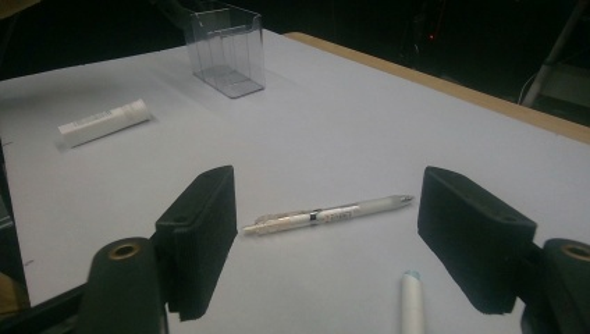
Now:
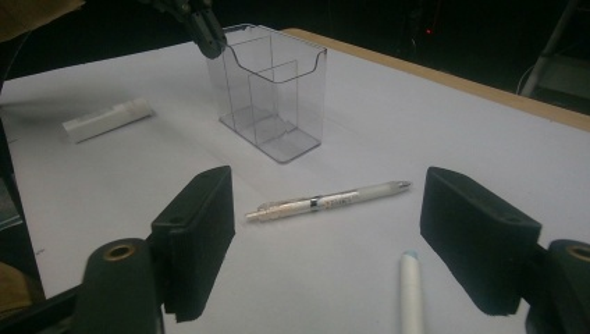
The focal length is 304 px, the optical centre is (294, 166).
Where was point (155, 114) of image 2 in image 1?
[153, 119]
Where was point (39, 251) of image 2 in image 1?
[28, 262]
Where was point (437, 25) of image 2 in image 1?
[440, 31]
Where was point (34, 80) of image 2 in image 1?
[32, 79]
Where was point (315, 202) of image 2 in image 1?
[314, 216]
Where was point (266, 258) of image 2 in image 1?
[263, 273]
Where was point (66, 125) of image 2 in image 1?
[62, 129]
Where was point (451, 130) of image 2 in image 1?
[455, 141]
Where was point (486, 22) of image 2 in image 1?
[489, 30]
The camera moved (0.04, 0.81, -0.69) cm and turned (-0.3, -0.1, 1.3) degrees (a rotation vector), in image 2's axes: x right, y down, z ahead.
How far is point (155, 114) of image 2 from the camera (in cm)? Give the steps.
In image 1: (153, 119)
Lens distortion: small
Without the rotation = (153, 119) rotated by (0.3, 0.1, -1.3) degrees = (152, 121)
Disparity in y = 121 − 114 = 7 px, too small to triangulate
Estimated depth ≈ 38.6 cm
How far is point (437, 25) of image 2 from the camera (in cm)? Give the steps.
In image 1: (440, 31)
Lens distortion: small
Without the rotation = (440, 31) rotated by (0.3, 0.1, -1.3) degrees = (438, 26)
Disparity in x = 438 − 437 = 1 px, too small to triangulate
Estimated depth ≈ 183.2 cm
